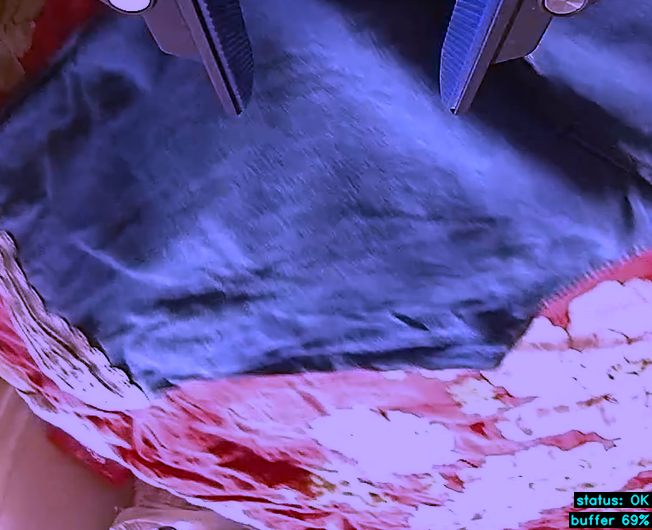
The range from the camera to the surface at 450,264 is 21.8 centimetres.
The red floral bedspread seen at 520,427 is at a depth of 33.0 centimetres.
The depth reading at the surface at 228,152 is 20.5 centimetres.
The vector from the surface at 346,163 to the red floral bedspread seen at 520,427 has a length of 23.5 centimetres.
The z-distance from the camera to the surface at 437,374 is 30.2 centimetres.
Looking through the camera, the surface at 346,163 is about 19.7 centimetres away.
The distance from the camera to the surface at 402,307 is 24.5 centimetres.
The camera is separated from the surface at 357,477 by 45.3 centimetres.
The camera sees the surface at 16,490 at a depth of 135.4 centimetres.
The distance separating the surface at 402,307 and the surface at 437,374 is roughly 7.8 centimetres.
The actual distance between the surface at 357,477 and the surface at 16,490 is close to 145.4 centimetres.
